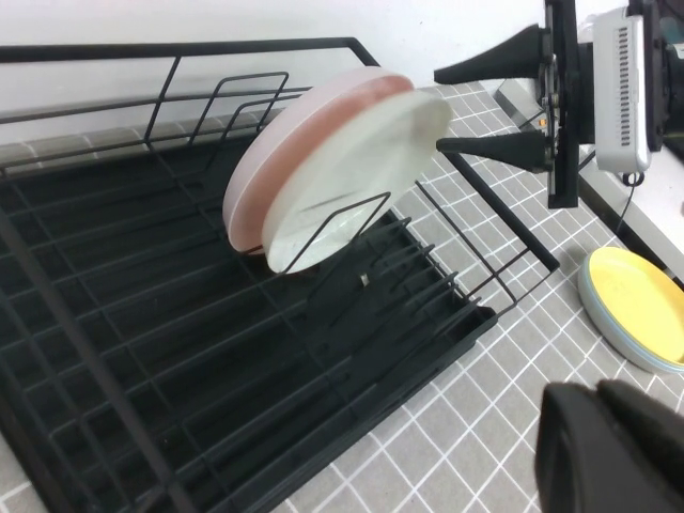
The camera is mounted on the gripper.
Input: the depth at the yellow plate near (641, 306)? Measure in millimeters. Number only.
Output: 842
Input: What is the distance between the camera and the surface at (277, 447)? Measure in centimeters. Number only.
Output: 44.4
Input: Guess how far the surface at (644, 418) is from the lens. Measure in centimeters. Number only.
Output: 9.4
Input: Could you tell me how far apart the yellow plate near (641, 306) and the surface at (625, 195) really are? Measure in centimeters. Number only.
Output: 20.4
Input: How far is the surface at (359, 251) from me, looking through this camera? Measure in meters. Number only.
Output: 0.624
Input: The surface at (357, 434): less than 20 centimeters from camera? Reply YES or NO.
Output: NO
